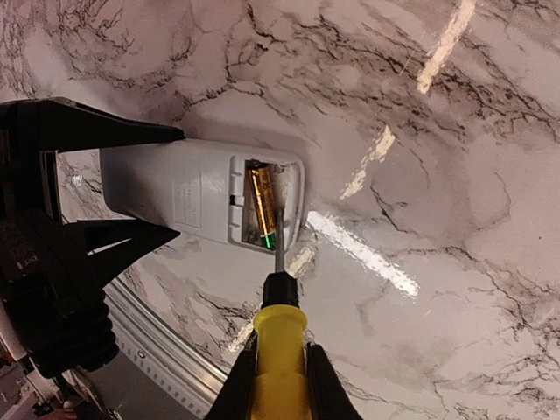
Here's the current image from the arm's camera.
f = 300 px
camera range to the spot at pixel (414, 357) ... 15.4 cm.
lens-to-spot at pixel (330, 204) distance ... 14.9 cm.
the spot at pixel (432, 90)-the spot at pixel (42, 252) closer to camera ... The spot at pixel (42, 252).
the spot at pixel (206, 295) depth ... 20.9 cm.
